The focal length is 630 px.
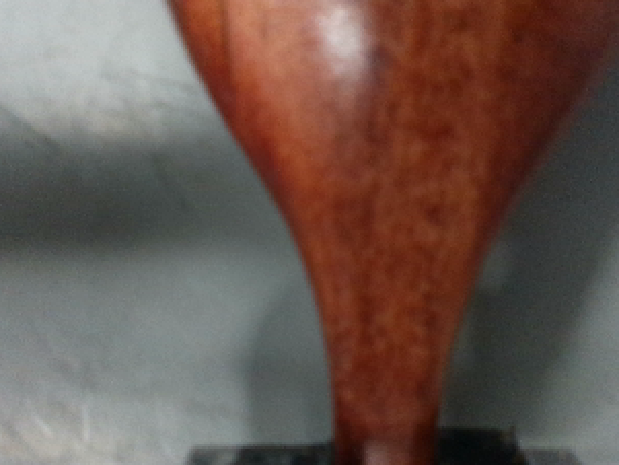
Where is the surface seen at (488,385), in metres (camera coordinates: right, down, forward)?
(0.021, 0.018, 0.073)

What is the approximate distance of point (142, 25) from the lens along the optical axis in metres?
0.061

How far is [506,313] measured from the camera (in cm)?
7.0

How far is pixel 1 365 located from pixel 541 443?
6.3 cm

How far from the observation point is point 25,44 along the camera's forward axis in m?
0.062

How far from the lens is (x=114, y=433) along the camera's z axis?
0.242 ft

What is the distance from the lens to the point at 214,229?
6.7 centimetres

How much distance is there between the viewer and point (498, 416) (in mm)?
74

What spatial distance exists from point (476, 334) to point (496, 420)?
0.012m

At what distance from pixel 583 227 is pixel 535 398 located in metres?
0.021

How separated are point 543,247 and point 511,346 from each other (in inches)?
0.48

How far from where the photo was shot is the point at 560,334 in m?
0.071

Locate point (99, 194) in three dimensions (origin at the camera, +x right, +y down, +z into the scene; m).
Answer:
(-0.022, -0.004, 0.066)

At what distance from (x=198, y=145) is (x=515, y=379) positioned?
0.146 ft

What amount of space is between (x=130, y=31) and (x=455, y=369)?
5.0 centimetres

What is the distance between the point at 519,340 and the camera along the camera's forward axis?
7.1 centimetres

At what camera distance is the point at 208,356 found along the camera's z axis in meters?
0.071

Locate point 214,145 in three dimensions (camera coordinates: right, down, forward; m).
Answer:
(-0.010, -0.009, 0.064)
